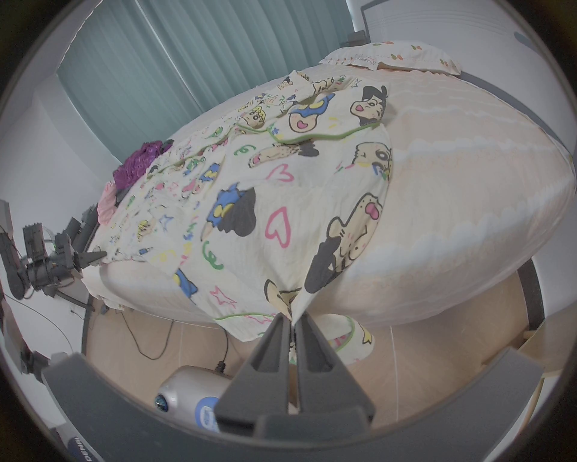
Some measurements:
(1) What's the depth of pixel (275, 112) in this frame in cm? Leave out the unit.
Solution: 21.3
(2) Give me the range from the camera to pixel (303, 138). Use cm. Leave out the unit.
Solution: 12.3
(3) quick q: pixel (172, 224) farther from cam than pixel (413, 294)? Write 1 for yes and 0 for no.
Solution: 1
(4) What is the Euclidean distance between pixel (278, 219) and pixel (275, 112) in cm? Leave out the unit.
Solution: 22.1
